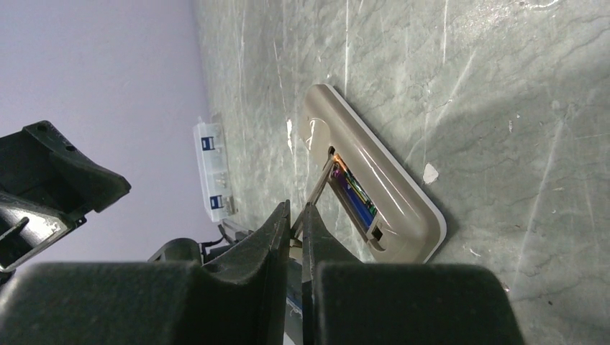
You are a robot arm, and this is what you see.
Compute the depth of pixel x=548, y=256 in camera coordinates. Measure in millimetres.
104 millimetres.

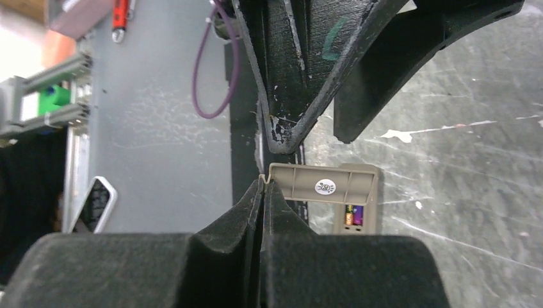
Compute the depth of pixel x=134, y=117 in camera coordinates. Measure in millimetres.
550 millimetres.

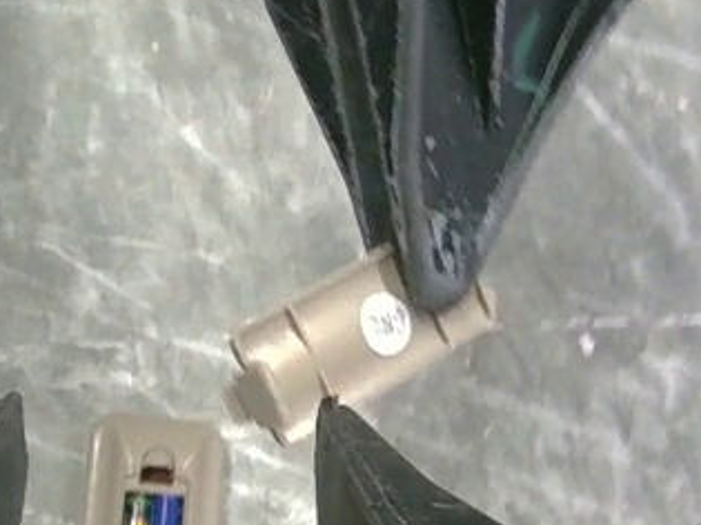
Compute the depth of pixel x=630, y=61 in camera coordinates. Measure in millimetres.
468 millimetres.

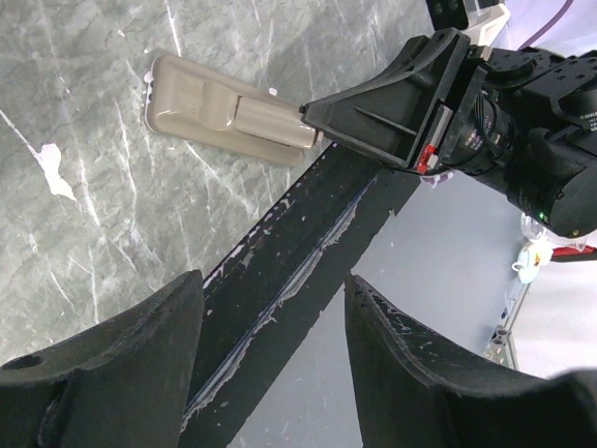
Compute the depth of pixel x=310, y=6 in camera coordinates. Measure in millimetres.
378 millimetres.

